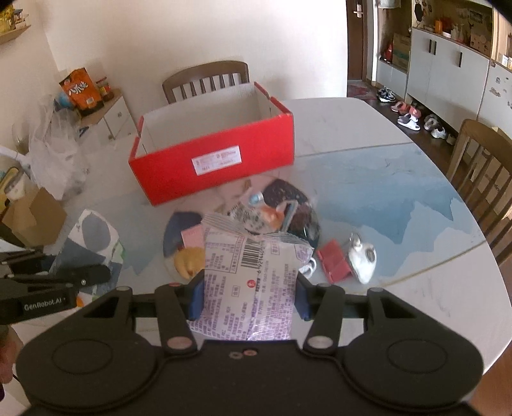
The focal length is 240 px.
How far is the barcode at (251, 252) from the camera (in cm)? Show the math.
True size ≈ 1.5 cm
Opposite edges: (249, 267), (254, 241)
Size in pixels = sqrt((254 - 249)^2 + (267 - 241)^2) = 26 px
Distance from the camera = focal length * true size / size in pixels = 240 * 1.5 / 26 = 13.8 cm
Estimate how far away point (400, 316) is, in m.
0.07
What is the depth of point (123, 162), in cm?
55.8
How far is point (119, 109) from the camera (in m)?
1.01
